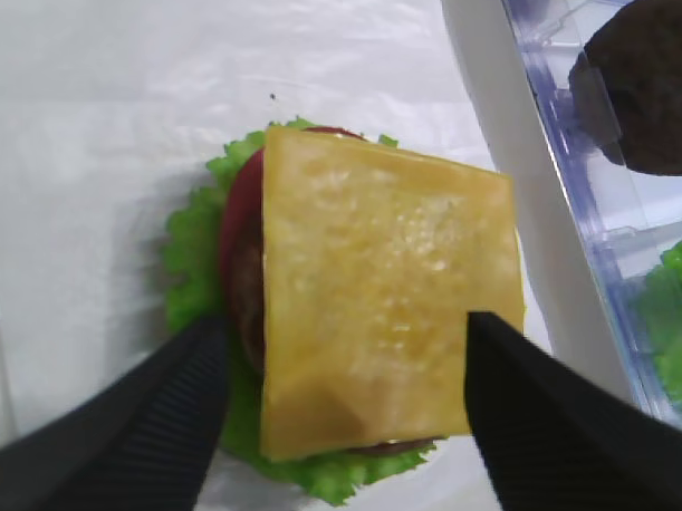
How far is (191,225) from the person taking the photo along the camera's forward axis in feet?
0.51

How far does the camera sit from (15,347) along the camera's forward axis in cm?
14.4

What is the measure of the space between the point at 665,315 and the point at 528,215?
90mm

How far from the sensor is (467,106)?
0.26 meters

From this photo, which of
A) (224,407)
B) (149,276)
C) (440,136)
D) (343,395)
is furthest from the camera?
(440,136)

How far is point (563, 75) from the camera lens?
30.4cm

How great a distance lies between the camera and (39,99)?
16.0cm

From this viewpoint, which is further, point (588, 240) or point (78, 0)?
point (588, 240)

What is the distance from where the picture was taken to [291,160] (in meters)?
0.14

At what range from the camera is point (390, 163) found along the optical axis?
0.528 ft

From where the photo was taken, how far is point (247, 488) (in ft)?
0.55

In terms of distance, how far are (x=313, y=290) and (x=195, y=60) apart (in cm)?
10.0

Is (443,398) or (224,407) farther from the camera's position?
(443,398)

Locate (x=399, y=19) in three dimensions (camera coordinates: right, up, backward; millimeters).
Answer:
(27, 108, -246)

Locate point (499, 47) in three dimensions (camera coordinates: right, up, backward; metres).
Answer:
(0.075, 0.098, -0.254)

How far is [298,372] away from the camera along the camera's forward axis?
0.444ft

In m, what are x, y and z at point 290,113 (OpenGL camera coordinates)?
(-0.019, 0.054, -0.203)

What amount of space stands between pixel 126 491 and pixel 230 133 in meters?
0.14

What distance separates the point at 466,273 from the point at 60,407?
0.12 m

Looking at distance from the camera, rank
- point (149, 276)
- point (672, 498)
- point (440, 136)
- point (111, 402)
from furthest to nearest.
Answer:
point (440, 136)
point (149, 276)
point (111, 402)
point (672, 498)

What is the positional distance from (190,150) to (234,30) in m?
0.05

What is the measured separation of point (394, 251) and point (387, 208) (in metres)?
0.01
